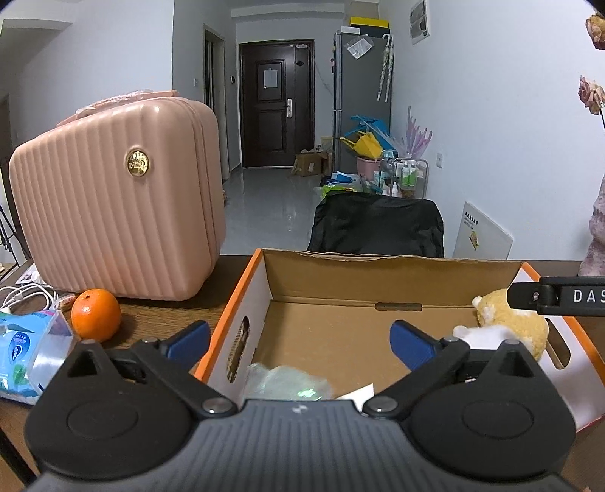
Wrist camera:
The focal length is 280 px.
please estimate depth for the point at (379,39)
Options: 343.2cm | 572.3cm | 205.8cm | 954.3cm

205.8cm

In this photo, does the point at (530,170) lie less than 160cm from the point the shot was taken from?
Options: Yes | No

Yes

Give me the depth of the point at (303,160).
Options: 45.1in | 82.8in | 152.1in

152.1in

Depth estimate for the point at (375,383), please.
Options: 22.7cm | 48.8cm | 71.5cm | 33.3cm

22.7cm

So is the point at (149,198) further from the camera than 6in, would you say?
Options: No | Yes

Yes

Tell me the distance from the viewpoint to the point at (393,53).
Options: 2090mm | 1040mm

2090mm

